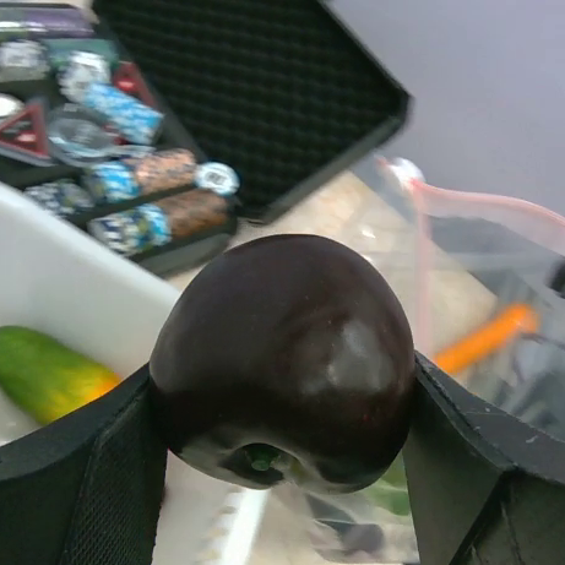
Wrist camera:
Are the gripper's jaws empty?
No, they are holding something.
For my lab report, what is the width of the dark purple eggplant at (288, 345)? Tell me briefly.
About 58 mm, judging by the image.
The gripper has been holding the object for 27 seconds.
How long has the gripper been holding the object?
27 seconds
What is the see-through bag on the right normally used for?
It is used for holding and carrying things.
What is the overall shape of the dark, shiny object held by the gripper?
Rounded, almost like a ball
